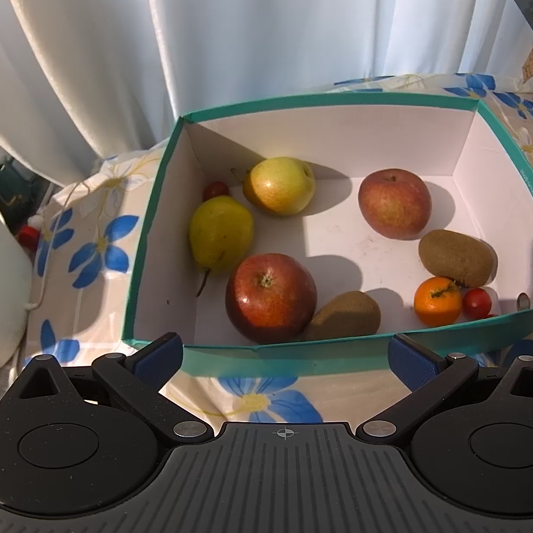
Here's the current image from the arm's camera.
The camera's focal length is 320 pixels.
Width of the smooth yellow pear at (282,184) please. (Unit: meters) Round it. 0.06 m, roughly.
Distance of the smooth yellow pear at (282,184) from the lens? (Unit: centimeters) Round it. About 27 cm.
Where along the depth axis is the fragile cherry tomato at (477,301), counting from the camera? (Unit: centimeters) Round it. Roughly 23 cm from the viewpoint.
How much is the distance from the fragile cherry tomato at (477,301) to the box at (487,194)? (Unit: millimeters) ~106 mm
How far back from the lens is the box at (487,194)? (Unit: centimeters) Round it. The box at (487,194) sits about 26 cm away.
